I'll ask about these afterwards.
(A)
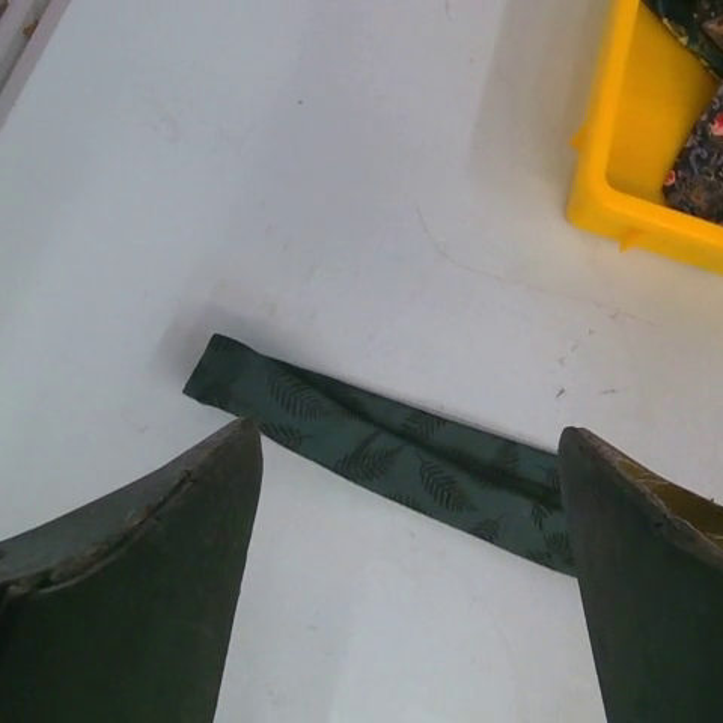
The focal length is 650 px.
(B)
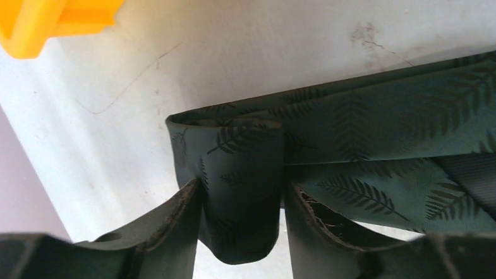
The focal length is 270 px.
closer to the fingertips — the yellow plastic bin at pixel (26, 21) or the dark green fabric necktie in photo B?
The dark green fabric necktie
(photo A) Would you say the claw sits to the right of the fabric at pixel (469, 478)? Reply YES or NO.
NO
